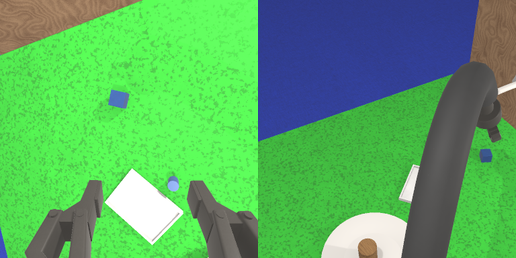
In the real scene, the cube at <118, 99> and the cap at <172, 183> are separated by 20 centimeters, point to point.
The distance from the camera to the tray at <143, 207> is 39 centimeters.
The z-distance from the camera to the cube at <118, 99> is 35 centimeters.
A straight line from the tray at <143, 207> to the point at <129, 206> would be 3 centimeters long.
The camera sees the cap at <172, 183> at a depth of 34 centimeters.
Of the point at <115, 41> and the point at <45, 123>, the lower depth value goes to the point at <115, 41>.
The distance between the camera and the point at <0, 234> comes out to 150 centimeters.
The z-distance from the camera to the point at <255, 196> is 33 centimeters.
